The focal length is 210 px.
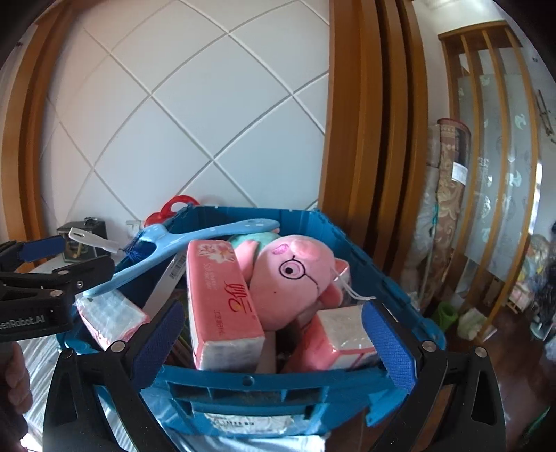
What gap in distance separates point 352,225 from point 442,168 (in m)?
0.62

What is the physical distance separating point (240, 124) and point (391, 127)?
60.4 cm

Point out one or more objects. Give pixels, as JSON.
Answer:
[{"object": "pink tissue pack", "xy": [222, 299]}, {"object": "light blue three-armed boomerang", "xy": [167, 250]}, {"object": "pink pig plush", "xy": [295, 278]}, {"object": "blue crate", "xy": [250, 382]}]

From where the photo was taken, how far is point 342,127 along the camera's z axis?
0.70 metres

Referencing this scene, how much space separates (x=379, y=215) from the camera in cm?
81.7

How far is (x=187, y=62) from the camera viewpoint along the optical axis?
603 mm

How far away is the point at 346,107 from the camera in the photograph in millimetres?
669

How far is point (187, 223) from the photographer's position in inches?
21.54

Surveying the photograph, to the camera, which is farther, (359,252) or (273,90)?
(273,90)

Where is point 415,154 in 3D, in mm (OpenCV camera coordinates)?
(611, -358, 729)

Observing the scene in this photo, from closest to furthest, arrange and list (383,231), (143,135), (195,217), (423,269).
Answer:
(195,217) < (143,135) < (383,231) < (423,269)

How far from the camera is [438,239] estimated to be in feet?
2.84

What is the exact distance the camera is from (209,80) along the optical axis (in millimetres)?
655

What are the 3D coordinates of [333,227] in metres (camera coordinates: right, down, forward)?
(0.141, -0.023, 0.493)

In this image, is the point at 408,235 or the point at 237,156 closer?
the point at 237,156

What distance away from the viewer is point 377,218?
0.83m

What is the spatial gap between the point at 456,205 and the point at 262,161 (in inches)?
38.77

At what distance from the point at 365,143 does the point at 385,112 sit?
0.19 metres
